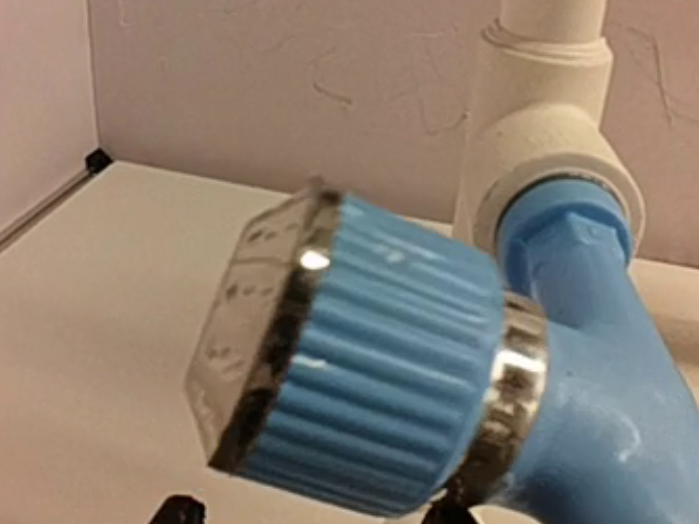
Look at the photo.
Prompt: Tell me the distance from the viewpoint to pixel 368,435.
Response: about 77 millimetres

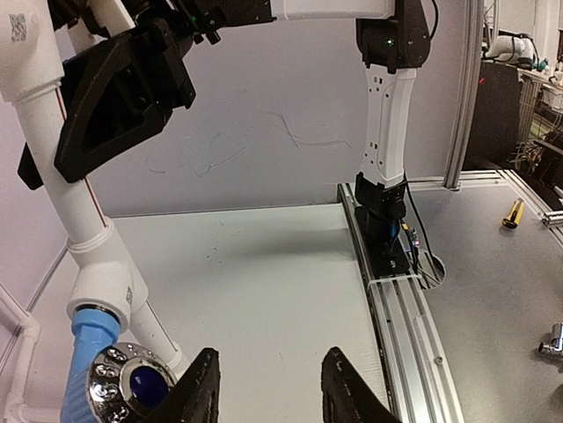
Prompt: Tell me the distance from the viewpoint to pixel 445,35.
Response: about 503 millimetres

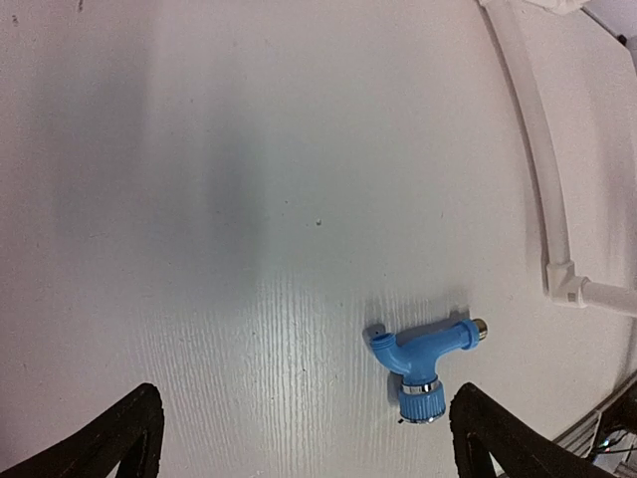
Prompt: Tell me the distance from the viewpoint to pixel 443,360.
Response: about 277 millimetres

